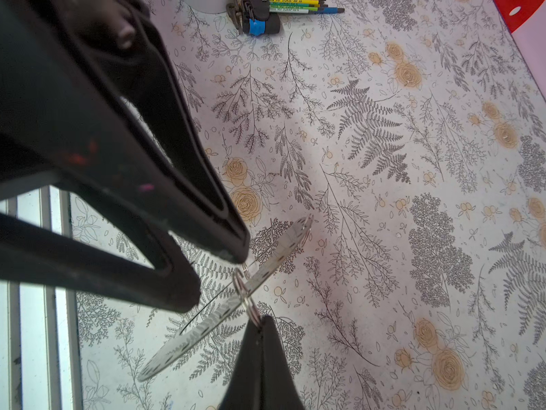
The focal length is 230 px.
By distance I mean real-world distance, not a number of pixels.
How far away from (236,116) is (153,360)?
26.3 cm

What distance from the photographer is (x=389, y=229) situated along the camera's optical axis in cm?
29.5

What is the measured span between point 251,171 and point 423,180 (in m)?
0.234

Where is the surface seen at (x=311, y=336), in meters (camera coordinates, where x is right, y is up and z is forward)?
(0.040, -0.131, 0.251)

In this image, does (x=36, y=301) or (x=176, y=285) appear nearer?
(x=176, y=285)

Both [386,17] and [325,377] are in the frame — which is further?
[386,17]

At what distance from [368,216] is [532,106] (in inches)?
13.94

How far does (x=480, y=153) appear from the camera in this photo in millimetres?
348

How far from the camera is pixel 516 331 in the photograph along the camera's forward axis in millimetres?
299

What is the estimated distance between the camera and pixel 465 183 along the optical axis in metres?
0.332

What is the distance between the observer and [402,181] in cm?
31.3

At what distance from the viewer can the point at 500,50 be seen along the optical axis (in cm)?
40.5

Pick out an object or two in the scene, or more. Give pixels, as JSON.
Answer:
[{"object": "keyring", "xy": [192, 337]}]

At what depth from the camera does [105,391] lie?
0.206 metres

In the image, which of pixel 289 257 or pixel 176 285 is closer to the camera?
pixel 176 285

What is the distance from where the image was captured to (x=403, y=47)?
14.37 inches

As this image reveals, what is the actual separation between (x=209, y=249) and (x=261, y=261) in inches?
7.88

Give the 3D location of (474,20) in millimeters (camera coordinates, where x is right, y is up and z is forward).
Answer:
(348, 300, 409)
